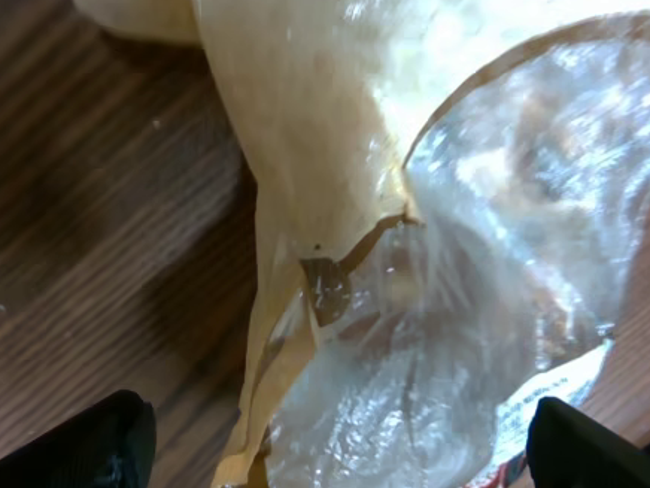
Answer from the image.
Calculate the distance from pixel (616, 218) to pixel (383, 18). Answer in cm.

6.8 cm

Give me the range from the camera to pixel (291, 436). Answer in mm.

108 mm

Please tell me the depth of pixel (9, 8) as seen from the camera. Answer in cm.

9.3 cm

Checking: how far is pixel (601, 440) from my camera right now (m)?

0.072 m

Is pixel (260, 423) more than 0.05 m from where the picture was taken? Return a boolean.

True

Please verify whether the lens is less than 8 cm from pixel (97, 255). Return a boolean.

False

